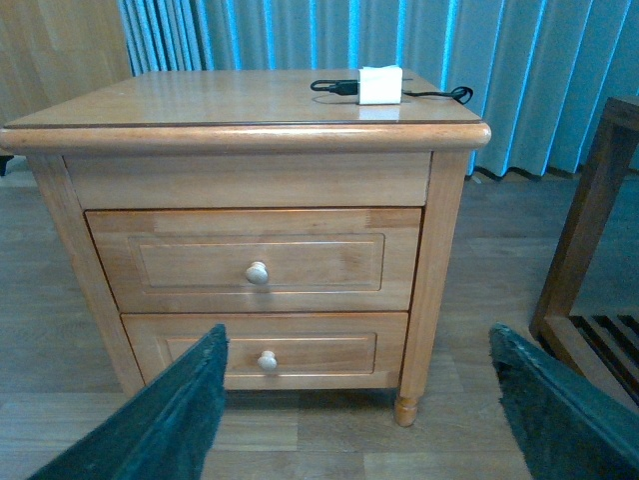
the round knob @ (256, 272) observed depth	44.9cm
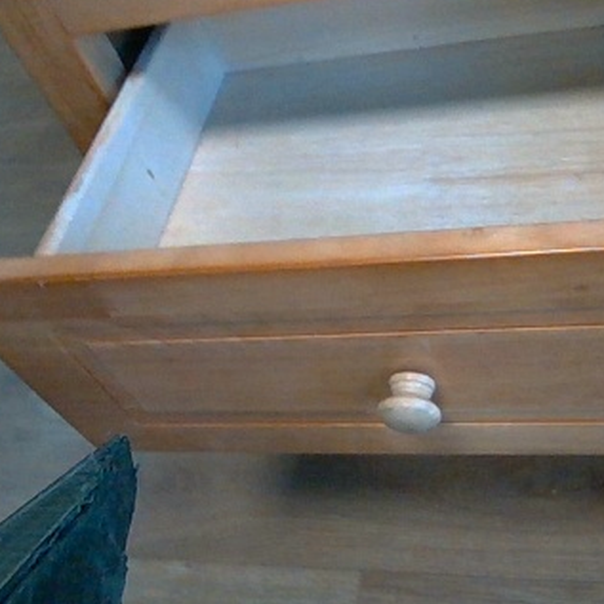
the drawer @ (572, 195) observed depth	39.8cm
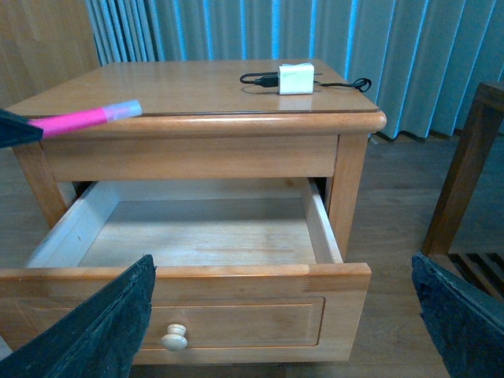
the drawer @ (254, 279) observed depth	27.6cm
